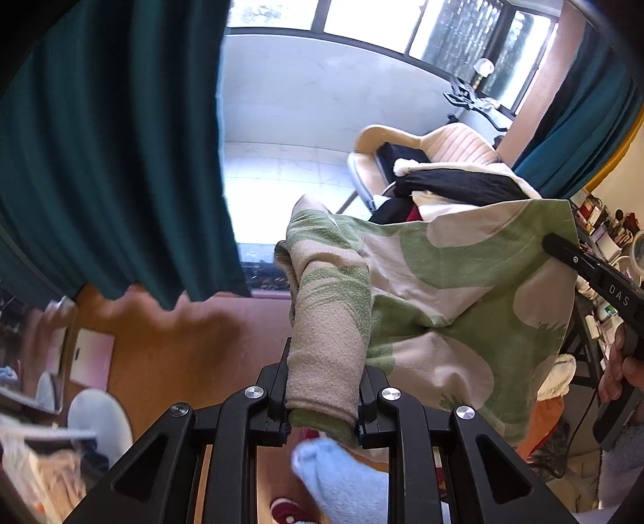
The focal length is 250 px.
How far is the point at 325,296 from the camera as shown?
9.9cm

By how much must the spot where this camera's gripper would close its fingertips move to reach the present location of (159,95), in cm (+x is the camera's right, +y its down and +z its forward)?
(-27.7, -34.7, 13.9)

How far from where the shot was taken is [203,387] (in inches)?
28.74

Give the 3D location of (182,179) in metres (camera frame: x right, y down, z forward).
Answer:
(-0.301, -0.212, 0.449)

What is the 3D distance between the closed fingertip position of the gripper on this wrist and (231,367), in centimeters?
78.8

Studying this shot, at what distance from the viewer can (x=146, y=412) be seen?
2.016 feet

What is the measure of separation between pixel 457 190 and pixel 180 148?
1.933 feet

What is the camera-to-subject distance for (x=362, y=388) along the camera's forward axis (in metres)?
0.08

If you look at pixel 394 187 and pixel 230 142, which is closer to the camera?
pixel 394 187

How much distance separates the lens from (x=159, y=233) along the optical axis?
21.83 inches

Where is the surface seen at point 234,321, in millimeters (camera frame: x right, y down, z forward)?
(-326, 167, 892)

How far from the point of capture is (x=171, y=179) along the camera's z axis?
42.9 cm

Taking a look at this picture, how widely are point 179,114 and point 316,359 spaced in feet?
1.57

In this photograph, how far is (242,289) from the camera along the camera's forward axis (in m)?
0.83

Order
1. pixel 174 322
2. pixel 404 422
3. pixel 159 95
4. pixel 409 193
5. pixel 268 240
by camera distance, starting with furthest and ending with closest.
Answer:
pixel 268 240, pixel 174 322, pixel 409 193, pixel 159 95, pixel 404 422

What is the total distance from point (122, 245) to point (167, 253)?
14.6cm

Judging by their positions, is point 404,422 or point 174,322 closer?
point 404,422

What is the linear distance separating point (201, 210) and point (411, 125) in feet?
6.18

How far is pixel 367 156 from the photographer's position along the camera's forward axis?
1.03 m

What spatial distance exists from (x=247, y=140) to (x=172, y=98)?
1.62 metres

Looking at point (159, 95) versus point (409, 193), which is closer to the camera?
point (159, 95)

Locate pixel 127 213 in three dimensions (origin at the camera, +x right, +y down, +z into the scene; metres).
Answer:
(-0.453, -0.149, 0.436)

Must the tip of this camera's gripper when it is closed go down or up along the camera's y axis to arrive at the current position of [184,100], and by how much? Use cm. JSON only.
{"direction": "up", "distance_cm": 34.1}

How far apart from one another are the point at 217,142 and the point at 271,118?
1.52 m

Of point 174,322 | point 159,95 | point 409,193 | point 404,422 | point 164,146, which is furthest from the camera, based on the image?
point 174,322

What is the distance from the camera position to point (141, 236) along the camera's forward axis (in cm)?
51.1

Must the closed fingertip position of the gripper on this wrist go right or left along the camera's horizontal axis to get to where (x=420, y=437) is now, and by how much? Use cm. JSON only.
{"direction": "right", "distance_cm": 2.7}
